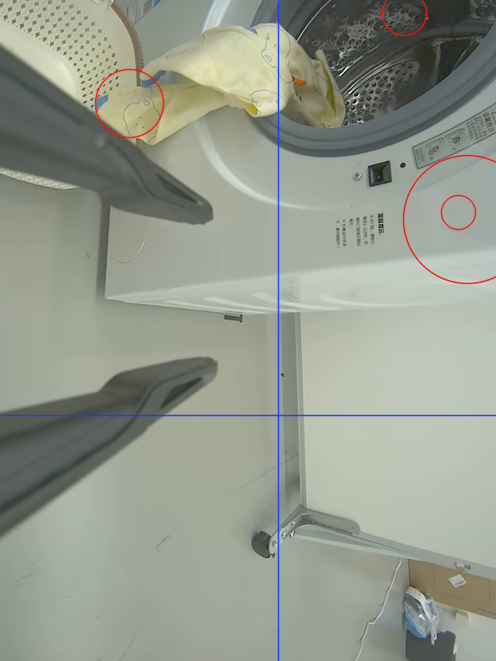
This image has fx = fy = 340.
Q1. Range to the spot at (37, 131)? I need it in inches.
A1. About 2.1 in.

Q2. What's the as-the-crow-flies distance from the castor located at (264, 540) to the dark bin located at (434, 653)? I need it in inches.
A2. Around 70.5 in.

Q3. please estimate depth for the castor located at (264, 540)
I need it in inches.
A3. 37.7 in or so.

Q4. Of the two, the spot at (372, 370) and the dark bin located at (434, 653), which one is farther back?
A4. I'd go with the dark bin located at (434, 653).

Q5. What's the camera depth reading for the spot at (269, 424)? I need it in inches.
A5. Depth: 41.2 in.

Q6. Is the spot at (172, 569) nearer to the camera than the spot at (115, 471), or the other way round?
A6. The spot at (115, 471) is closer to the camera.

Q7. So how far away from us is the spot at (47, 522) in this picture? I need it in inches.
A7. I'd say 20.8 in.

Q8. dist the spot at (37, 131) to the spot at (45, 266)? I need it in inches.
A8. The distance is about 21.2 in.

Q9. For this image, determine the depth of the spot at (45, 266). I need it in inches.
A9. Close to 20.2 in.

